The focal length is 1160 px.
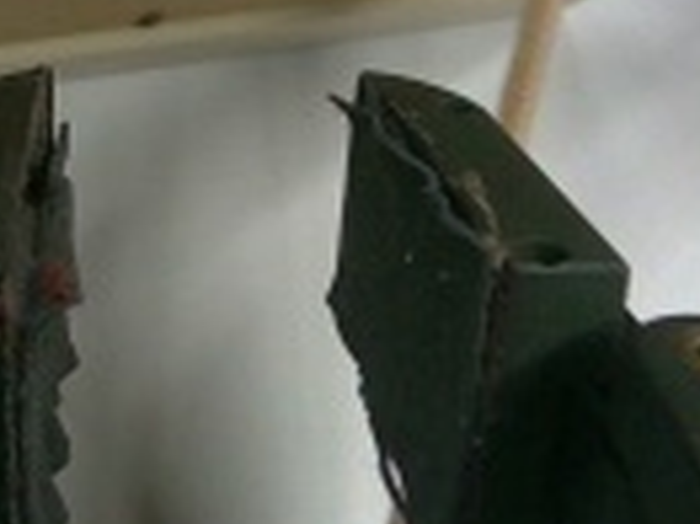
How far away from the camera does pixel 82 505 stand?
209mm

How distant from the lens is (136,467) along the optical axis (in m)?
0.22

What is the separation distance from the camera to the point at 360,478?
0.23 m

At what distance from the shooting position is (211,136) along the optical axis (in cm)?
25.8

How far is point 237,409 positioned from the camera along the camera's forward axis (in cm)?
23.0

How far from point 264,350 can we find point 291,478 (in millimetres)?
26

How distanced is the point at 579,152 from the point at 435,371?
21.2 cm

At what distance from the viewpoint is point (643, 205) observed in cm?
29.2

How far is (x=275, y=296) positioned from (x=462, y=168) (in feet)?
0.51

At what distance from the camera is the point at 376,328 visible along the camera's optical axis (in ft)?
0.34

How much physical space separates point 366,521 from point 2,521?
15.3 centimetres

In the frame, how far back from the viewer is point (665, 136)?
1.003 feet

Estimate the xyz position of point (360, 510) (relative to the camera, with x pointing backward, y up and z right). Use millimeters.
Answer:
(-229, -46, 1)

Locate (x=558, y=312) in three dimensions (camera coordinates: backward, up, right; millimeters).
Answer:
(-81, -3, 13)

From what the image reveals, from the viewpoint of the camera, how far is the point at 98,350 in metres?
0.23

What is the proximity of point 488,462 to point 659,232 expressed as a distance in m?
0.21

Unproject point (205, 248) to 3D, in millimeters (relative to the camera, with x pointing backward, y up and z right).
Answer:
(-244, 3, -31)
